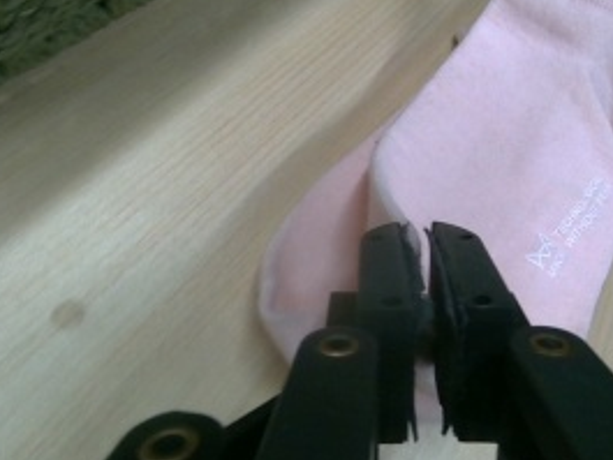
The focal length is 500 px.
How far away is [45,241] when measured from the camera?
11.8 centimetres

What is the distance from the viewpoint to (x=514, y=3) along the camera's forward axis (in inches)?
6.52

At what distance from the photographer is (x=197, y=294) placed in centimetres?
12.6

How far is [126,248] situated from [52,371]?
0.099ft

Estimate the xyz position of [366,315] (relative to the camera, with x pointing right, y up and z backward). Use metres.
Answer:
(0.010, -0.014, -0.079)

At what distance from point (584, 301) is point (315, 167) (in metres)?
0.10

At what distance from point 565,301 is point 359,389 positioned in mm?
112

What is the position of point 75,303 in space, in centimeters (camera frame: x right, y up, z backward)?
(-5.0, -1.6, -11.6)

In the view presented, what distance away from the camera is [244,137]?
144 mm

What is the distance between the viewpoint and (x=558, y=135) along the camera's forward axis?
163 mm

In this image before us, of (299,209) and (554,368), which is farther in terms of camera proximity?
(299,209)

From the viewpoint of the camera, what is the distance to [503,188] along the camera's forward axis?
15.5 centimetres

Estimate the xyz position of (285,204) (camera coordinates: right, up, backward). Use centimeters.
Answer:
(-0.5, 0.7, -13.7)

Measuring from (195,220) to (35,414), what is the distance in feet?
0.17

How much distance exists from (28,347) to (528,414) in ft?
0.32

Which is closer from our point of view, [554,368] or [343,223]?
[554,368]

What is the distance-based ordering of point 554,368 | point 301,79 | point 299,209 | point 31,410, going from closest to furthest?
point 554,368 → point 31,410 → point 299,209 → point 301,79

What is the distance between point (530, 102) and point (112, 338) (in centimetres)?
14.5

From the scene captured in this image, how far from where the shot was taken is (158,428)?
0.06 m

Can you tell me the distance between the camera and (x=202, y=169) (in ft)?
0.45

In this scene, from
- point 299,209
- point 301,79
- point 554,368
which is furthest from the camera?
point 301,79

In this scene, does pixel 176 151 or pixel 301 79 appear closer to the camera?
pixel 176 151

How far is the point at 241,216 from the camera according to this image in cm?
13.7
